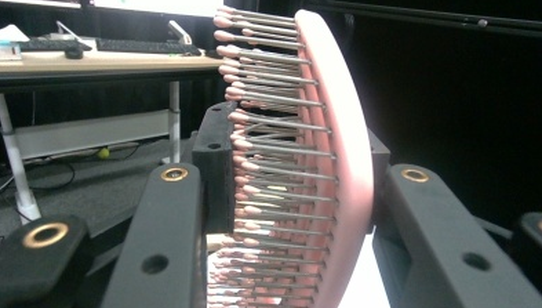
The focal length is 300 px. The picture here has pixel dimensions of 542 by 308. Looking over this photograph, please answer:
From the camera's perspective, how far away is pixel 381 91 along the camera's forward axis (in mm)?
1163

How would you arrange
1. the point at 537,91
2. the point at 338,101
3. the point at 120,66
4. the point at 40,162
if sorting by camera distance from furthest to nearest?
1. the point at 40,162
2. the point at 120,66
3. the point at 537,91
4. the point at 338,101

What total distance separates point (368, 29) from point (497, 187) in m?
0.71

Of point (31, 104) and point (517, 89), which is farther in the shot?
point (31, 104)

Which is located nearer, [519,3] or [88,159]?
[519,3]

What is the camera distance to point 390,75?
1.13 metres

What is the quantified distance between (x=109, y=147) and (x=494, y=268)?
218.5cm

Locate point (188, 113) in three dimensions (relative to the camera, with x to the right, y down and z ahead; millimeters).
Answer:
(-608, -295, 2171)

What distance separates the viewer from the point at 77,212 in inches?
54.82

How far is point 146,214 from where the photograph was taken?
6.1 centimetres

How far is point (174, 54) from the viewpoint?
4.311 feet

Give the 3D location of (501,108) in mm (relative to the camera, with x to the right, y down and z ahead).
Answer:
(673, -134, 886)

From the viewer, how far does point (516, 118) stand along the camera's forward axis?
2.834 feet

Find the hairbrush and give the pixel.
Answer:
[315, 176]

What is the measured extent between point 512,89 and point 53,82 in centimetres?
129.7

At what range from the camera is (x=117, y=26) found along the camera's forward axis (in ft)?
5.22

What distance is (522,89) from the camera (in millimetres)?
850

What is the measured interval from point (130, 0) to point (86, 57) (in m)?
0.47
